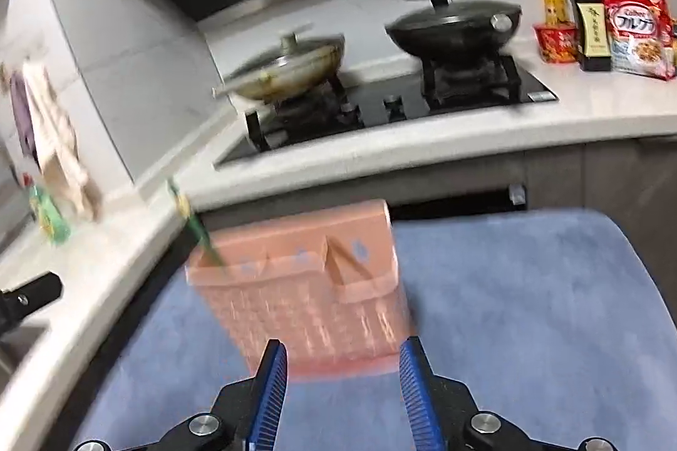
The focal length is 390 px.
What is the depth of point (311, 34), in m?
1.058
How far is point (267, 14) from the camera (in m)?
1.029
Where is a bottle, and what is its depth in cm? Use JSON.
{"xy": [594, 31], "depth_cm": 65.7}
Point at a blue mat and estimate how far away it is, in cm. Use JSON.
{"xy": [527, 324], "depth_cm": 35.8}
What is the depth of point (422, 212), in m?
0.732
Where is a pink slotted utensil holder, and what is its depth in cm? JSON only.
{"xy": [306, 294], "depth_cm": 32.0}
